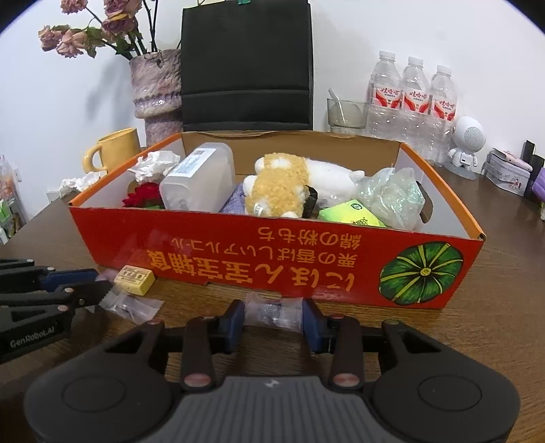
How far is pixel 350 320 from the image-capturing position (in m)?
0.093

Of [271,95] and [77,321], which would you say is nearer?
[77,321]

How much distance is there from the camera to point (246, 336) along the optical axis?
0.160 metres

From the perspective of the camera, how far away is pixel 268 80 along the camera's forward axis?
37.7 centimetres

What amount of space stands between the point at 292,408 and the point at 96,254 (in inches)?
9.32

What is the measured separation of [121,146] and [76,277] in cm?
37.6

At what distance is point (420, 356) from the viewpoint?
0.061 m

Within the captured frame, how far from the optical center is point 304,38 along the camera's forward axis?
1.027 ft

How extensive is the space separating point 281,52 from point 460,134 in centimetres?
38.9

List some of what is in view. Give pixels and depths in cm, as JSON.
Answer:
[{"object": "box", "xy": [273, 262], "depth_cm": 16.2}]

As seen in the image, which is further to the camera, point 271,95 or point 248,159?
point 271,95

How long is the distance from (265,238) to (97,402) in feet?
0.403

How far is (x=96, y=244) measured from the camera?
0.192m

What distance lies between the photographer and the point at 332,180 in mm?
253

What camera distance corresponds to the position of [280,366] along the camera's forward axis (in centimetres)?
14.2

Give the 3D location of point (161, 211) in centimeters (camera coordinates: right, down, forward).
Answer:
(-7.2, -2.2, 15.1)

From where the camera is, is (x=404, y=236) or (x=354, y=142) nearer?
(x=404, y=236)

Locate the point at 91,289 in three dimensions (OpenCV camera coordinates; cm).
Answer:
(-13.6, 3.3, 15.1)
